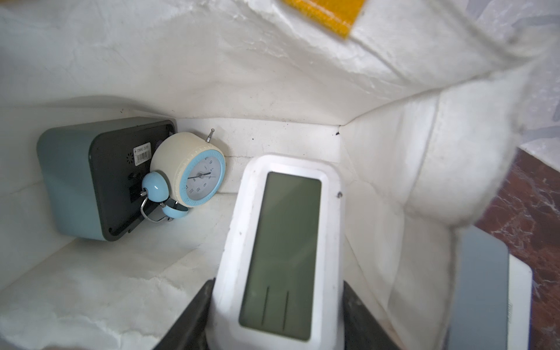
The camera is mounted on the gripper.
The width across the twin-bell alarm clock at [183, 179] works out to 0.099 m.
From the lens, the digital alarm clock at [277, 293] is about 0.078 m away.
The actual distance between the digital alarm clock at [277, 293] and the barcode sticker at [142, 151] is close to 0.215 m.
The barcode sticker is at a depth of 0.219 m.
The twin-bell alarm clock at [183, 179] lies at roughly 0.227 m from the camera.
